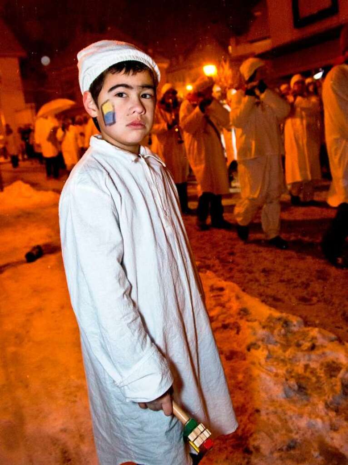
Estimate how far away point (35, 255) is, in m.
5.65
